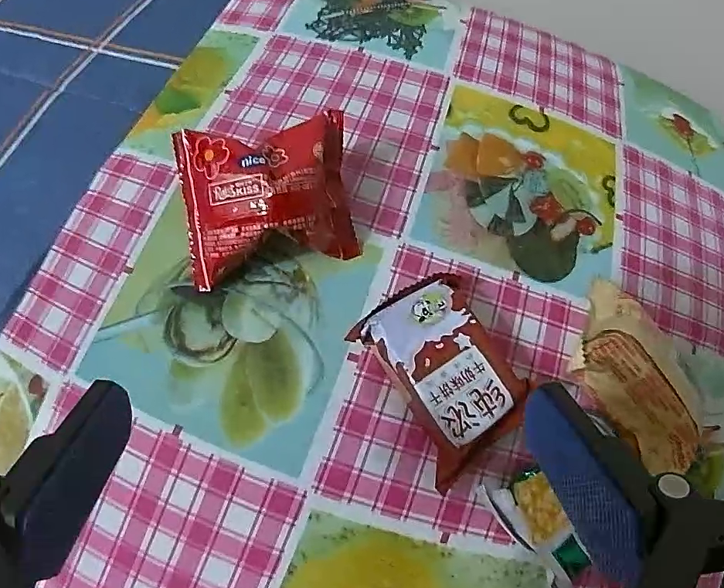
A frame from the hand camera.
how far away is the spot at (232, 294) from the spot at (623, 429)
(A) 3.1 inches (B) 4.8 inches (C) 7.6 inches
C
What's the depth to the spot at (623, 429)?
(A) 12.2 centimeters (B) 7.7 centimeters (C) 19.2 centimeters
C
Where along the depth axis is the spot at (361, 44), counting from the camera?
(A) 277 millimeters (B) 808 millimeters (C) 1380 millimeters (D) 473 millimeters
A
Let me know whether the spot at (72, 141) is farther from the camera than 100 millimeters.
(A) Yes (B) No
A
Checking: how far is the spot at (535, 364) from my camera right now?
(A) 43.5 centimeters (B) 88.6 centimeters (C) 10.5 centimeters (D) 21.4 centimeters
D
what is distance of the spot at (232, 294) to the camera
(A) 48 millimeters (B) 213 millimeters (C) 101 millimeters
B
